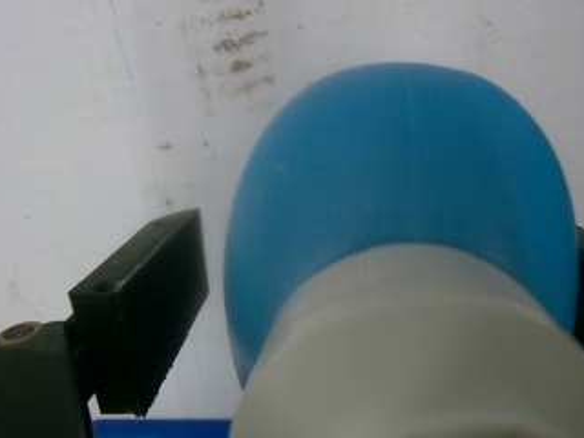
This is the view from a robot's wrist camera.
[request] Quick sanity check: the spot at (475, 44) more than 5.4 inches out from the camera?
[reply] Yes.
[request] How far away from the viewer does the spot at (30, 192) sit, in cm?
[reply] Approx. 24.3 centimetres.
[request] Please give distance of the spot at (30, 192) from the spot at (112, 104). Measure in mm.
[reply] Approx. 77 millimetres.
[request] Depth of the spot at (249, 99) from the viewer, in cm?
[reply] Approx. 20.8 centimetres.
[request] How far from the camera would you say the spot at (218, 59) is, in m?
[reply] Approx. 0.205 metres.
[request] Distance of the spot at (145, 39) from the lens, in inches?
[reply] Approx. 8.2 inches.
